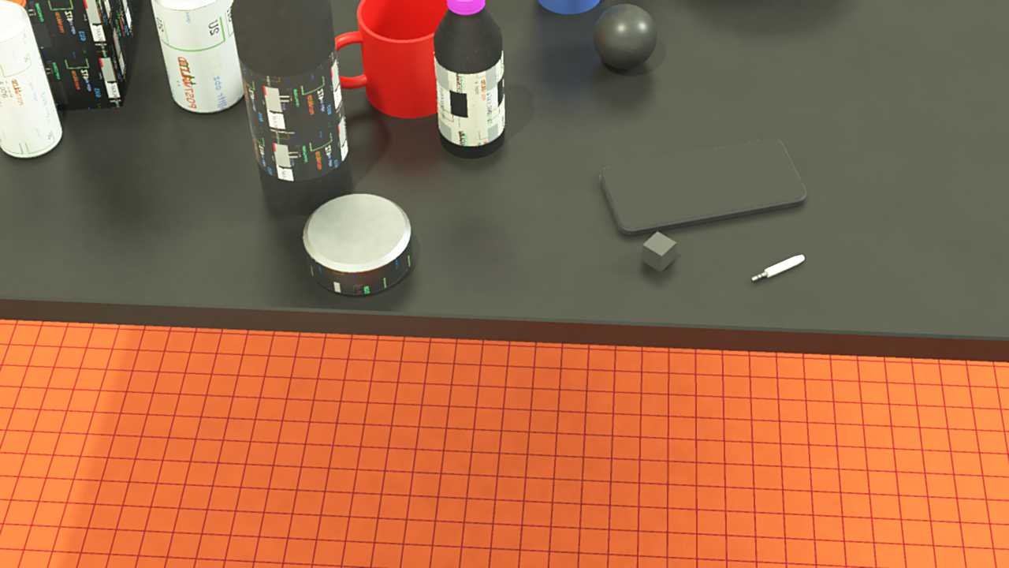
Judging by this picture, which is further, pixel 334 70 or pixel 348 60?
pixel 348 60

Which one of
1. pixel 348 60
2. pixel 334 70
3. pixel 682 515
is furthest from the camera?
pixel 682 515

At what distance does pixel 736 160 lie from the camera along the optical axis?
1390 mm

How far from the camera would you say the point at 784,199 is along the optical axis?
135.8 centimetres

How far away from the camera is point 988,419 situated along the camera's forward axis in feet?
6.678

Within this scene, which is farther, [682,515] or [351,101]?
[682,515]

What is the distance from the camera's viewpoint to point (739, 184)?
53.97 inches

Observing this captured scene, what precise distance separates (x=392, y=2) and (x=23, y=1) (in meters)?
1.363

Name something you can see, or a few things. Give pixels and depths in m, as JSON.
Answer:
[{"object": "ball", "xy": [625, 36], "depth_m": 1.440}]

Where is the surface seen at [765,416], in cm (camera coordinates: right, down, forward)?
(32.1, 16.3, 204.5)

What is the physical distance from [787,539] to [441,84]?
2.696ft

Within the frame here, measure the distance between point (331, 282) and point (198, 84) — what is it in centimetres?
24.7

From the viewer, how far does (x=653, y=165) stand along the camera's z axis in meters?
1.388

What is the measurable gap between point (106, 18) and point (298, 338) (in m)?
0.790

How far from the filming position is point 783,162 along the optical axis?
138.7 cm

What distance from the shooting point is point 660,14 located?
1.532m

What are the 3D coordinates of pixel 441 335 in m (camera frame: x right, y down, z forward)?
(-0.050, 0.041, 1.311)

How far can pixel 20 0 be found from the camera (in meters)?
2.622
